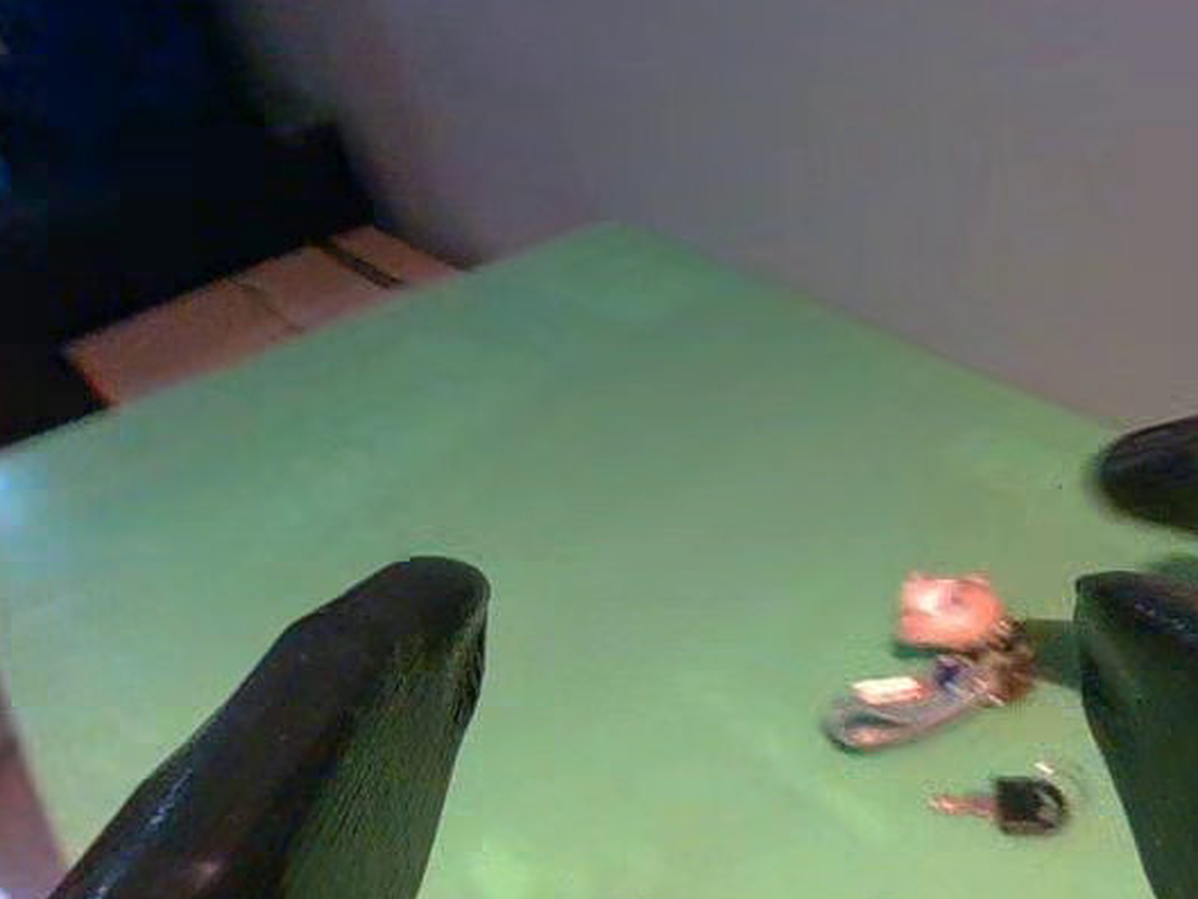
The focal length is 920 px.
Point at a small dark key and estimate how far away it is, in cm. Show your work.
Position in the image: (1024, 807)
Edges: (931, 806), (1067, 806)
Apparent size = 1067 - 931 = 136 px
Physical size ≈ 4.4 cm
Depth = focal length * physical size / apparent size = 920 * 4.4 / 136 = 29.8 cm
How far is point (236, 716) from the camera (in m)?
0.067
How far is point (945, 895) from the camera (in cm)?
28.5
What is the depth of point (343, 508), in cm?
44.5
